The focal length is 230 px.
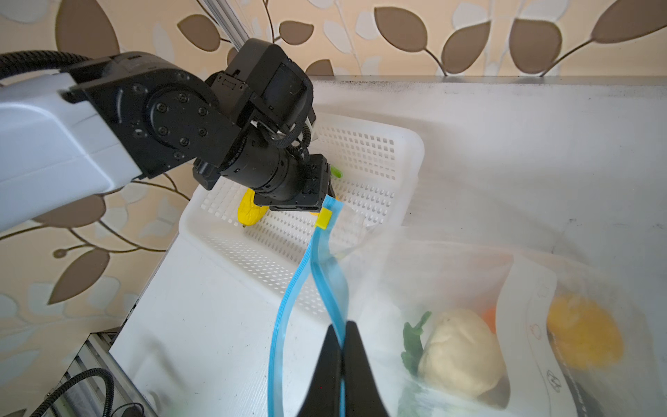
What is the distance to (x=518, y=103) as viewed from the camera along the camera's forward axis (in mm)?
394

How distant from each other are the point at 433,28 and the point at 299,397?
603mm

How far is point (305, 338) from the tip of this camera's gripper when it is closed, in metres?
0.302

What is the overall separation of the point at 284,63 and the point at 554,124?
0.407m

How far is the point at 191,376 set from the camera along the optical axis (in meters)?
0.391

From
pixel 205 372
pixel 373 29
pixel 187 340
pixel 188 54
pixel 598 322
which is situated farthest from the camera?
pixel 188 54

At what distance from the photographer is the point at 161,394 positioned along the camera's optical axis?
396 millimetres

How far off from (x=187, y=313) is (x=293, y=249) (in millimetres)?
243

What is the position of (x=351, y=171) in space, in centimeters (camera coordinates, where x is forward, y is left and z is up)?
(43.5, -1.7, 5.3)

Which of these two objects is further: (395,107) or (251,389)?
(395,107)

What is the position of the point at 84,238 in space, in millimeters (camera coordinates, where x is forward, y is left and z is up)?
(461, 510, -68)

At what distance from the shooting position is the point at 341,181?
0.441 meters

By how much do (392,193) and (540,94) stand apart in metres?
0.289

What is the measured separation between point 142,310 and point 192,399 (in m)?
0.223

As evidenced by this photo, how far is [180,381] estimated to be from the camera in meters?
0.394

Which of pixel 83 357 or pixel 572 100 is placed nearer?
pixel 572 100

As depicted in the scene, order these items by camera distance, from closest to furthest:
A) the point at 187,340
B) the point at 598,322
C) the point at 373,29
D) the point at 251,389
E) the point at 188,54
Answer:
the point at 598,322
the point at 251,389
the point at 187,340
the point at 373,29
the point at 188,54

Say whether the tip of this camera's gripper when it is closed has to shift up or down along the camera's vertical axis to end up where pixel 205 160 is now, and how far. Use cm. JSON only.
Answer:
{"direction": "up", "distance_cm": 8.0}

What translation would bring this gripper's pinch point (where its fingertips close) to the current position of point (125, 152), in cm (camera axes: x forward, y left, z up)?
(5.1, 13.4, 8.0)

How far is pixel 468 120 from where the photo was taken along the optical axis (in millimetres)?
412

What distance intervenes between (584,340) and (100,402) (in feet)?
2.414

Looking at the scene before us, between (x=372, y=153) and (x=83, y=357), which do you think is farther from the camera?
(x=83, y=357)

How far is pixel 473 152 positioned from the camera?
386mm

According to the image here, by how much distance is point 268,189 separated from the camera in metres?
0.263

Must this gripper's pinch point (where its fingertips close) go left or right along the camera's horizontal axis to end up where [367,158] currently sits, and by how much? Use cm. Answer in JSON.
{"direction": "right", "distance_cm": 4.4}

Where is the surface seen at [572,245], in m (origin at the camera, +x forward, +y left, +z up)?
(0.292, -0.289, -0.051)

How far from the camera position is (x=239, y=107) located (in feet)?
0.649
